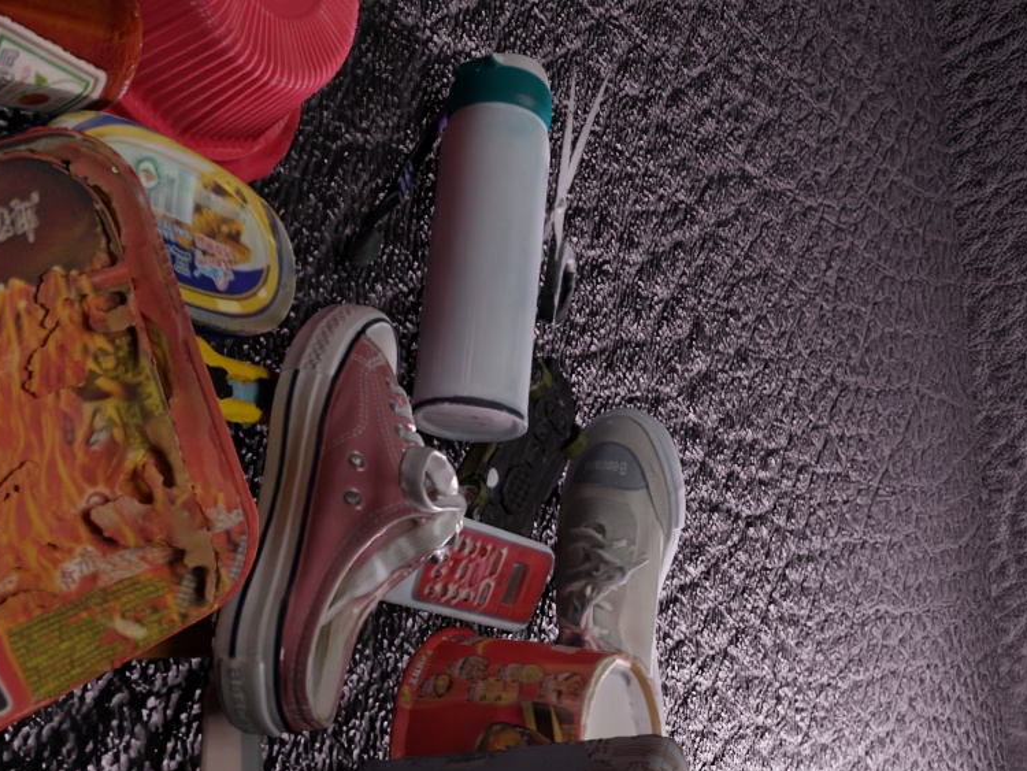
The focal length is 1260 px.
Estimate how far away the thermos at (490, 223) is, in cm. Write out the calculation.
Edge pixels: (502, 53), (468, 441)
Actual span parallel to the image plane: about 22.4 cm
Span in the image = sqrt((502 - 468)^2 + (441 - 53)^2) = 389 px
Depth = focal length * actual span / span in the image = 1260 * 22.4 / 389 = 72.6 cm
